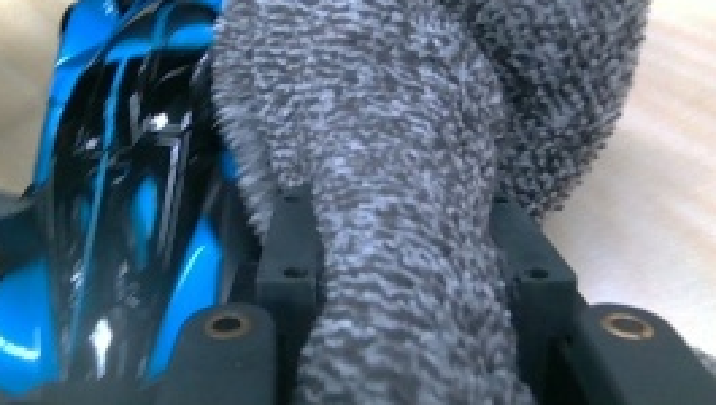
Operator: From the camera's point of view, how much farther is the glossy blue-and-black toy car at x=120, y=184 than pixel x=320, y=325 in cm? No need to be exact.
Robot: 6 cm
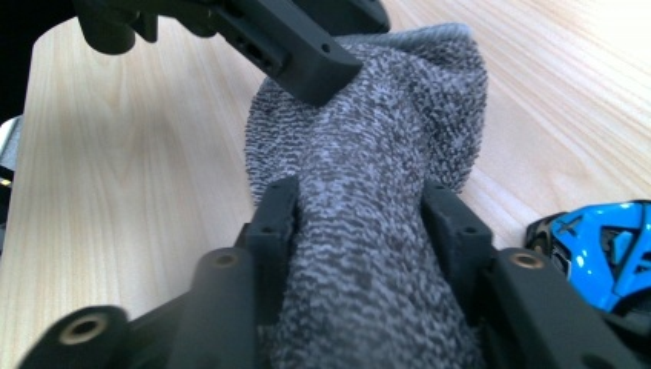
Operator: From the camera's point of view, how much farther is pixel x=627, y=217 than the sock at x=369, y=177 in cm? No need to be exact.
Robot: 3 cm
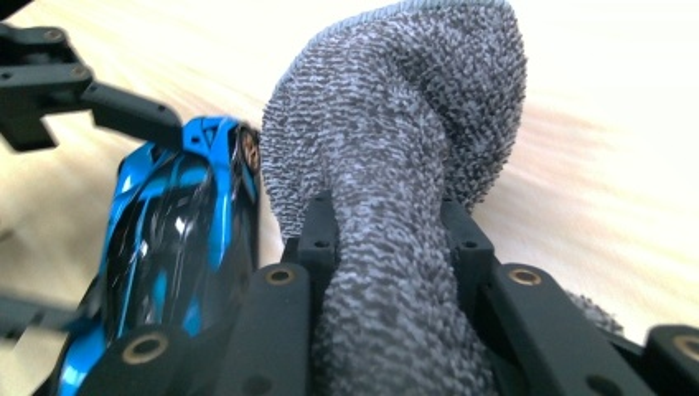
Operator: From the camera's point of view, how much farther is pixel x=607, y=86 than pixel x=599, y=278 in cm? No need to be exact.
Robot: 4 cm
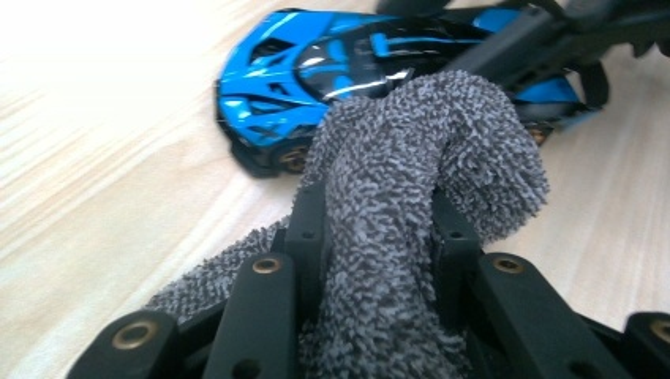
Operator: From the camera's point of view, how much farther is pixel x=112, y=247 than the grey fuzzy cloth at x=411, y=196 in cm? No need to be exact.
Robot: 5 cm
